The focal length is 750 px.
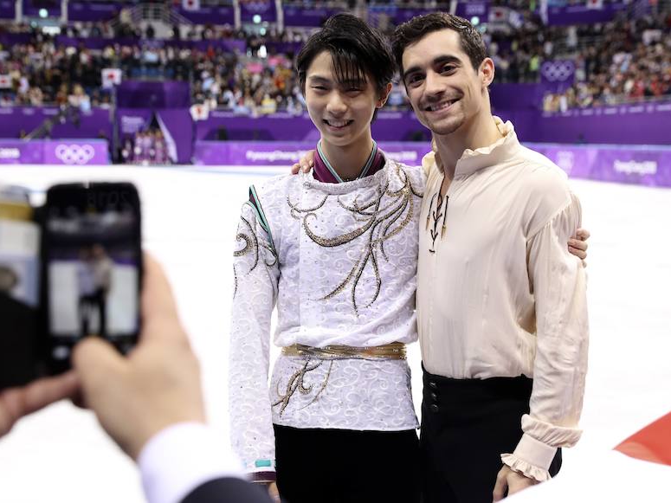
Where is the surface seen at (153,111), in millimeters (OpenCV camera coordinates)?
(-5096, -3930, 20806)

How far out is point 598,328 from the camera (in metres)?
4.68

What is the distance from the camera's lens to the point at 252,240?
5.50 ft

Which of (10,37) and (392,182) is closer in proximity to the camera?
(392,182)

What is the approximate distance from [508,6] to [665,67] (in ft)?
41.2

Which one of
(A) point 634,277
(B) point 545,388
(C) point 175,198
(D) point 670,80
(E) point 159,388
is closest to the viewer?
(E) point 159,388

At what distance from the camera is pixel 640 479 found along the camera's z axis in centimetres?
117

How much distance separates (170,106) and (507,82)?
401 inches

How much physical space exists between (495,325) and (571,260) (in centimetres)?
22

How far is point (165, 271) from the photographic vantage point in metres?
0.58

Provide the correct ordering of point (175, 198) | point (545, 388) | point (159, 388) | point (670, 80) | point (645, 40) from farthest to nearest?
point (645, 40), point (670, 80), point (175, 198), point (545, 388), point (159, 388)

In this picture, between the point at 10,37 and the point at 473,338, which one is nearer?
the point at 473,338

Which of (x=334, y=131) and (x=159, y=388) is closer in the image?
(x=159, y=388)

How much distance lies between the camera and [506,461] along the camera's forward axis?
5.24 feet

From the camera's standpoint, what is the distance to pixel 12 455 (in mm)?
2784

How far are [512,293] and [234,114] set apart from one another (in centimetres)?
1997

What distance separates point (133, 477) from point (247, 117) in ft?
62.6

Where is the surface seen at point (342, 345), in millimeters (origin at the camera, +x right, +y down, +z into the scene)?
(15, 208, 1650)

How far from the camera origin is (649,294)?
5616 mm

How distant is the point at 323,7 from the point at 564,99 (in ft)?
42.7

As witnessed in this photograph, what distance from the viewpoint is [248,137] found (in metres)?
21.1

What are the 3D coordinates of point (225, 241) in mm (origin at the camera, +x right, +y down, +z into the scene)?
(-1105, -104, 7476)

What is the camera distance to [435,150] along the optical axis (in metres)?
1.89
